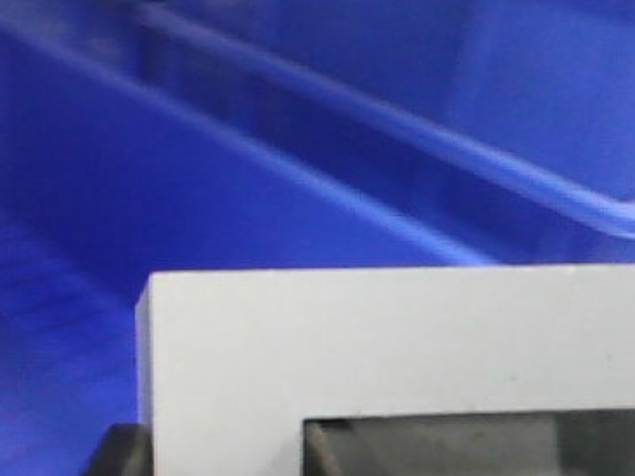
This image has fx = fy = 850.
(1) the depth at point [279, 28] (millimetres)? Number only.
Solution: 704
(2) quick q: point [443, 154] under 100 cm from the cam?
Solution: Yes.
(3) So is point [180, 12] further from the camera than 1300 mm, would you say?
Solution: No.
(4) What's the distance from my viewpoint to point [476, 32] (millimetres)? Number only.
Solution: 590
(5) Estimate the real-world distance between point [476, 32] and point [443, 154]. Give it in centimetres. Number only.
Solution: 8.4
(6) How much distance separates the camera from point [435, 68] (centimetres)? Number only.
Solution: 62.0
